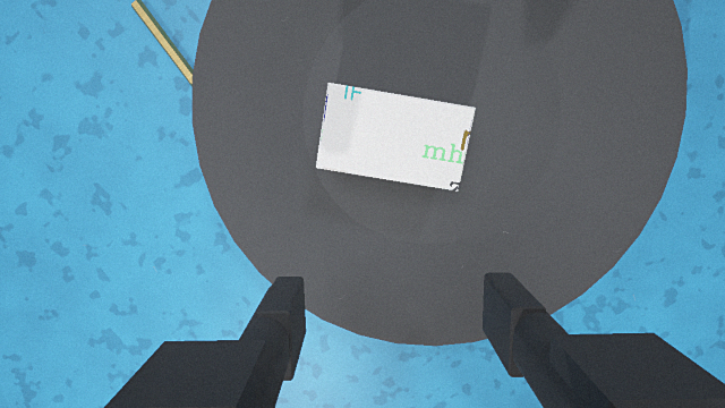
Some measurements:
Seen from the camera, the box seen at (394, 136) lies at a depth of 0.175 m.
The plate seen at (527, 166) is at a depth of 0.221 m.
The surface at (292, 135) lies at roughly 0.215 m from the camera.
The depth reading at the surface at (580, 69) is 0.208 m.
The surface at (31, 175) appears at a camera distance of 0.225 m.
